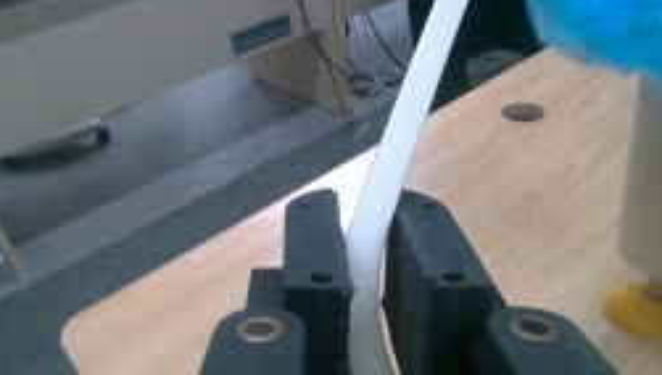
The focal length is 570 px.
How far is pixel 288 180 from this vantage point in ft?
5.43

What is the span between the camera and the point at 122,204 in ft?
5.37

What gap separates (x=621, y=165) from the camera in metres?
0.58

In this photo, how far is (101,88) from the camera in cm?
143.3

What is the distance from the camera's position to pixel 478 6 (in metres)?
1.71

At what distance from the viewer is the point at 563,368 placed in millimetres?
65

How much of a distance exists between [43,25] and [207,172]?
2.039 ft

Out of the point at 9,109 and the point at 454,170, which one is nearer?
the point at 454,170

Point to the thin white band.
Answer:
(428, 59)

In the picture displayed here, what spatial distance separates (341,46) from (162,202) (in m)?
0.74

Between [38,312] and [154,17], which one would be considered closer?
[38,312]

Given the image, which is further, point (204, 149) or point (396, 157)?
point (204, 149)

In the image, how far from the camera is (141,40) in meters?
1.44

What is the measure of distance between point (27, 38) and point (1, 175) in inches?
30.19

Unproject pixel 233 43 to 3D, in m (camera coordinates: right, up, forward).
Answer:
(-0.276, 0.403, 1.608)

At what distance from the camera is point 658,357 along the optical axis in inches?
15.30

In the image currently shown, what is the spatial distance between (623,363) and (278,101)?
1.78 meters

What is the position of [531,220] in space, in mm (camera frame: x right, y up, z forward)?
(178, -30, 521)
